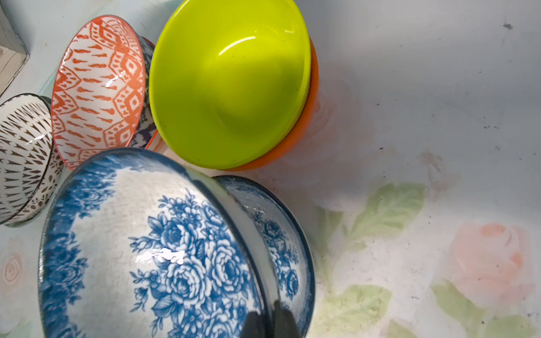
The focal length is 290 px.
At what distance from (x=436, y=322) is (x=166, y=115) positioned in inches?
8.44

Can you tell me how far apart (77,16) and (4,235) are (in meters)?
0.275

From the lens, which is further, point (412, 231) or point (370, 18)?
point (370, 18)

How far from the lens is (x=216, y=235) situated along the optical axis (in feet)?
0.449

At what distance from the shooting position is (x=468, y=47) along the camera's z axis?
0.204 meters

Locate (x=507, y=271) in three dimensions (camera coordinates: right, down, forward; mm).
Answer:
(142, 57, 182)

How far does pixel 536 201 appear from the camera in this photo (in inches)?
7.15

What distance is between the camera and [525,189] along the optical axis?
0.604ft

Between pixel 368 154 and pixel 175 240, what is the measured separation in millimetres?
146

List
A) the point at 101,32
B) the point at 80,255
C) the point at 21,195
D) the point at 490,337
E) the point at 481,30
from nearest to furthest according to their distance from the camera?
the point at 80,255, the point at 490,337, the point at 481,30, the point at 101,32, the point at 21,195

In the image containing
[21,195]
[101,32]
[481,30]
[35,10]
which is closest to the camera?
[481,30]

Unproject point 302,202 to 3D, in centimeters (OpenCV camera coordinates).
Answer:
(2.5, 2.4, 22.8)

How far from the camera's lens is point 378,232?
0.208m

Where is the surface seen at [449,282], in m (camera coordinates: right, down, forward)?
(0.113, 0.067, 0.191)

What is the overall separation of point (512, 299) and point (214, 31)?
246mm

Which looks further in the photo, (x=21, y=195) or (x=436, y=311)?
(x=21, y=195)

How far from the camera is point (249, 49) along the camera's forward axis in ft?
0.678

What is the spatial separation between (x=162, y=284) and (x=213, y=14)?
159 mm

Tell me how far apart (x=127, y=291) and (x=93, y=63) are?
201 mm

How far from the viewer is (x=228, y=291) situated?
13.6 centimetres

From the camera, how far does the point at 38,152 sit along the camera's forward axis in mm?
303

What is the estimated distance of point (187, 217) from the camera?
0.464 ft

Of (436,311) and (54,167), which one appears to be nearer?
(436,311)
